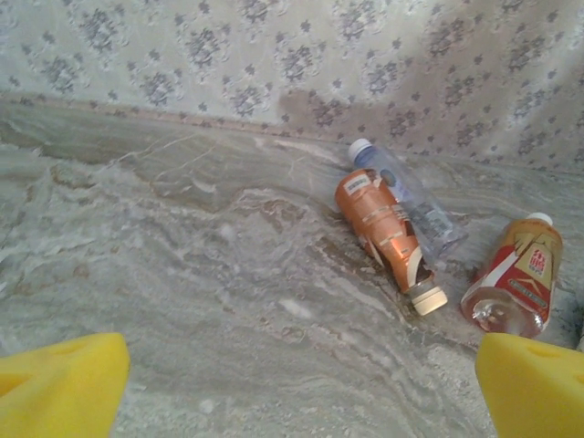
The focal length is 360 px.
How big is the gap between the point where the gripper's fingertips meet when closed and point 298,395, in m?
0.232

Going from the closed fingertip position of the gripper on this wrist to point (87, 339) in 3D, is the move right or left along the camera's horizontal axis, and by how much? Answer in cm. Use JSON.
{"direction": "left", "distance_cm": 5.1}

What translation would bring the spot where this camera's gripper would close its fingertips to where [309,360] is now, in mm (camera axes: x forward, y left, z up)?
(224, -11, -90)

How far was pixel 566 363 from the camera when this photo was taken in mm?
71

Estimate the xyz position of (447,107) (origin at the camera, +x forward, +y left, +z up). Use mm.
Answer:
(517, -220, 163)

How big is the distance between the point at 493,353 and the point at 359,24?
0.427 metres

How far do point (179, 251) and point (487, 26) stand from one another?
44.7cm

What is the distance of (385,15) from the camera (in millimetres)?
414

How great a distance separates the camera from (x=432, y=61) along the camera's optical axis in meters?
0.462

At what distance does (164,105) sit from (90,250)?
0.236 m

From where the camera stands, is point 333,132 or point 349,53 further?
point 333,132

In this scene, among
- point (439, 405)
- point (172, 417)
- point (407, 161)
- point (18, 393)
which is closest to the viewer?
point (18, 393)

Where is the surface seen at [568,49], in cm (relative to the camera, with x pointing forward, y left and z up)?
(46.1, -35.4, 22.1)

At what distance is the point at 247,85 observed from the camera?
1.546 ft

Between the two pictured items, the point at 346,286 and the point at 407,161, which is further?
the point at 407,161

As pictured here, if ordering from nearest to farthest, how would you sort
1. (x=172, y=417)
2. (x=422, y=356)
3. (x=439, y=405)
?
(x=172, y=417) < (x=439, y=405) < (x=422, y=356)

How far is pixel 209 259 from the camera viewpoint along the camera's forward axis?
0.360 metres

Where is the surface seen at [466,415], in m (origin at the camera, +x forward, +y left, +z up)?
(0.314, -0.151, -0.174)

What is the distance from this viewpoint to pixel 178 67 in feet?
1.461

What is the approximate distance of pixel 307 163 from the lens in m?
0.483

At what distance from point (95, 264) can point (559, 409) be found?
35.6 centimetres

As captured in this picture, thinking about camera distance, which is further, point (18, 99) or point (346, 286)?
point (18, 99)

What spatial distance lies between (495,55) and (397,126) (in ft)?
0.494

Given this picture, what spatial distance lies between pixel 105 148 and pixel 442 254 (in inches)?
16.21

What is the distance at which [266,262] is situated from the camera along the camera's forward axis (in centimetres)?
37.3

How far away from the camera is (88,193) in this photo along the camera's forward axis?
0.380 metres

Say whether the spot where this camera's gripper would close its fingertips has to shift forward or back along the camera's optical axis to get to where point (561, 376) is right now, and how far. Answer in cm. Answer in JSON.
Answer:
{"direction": "back", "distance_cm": 2.7}
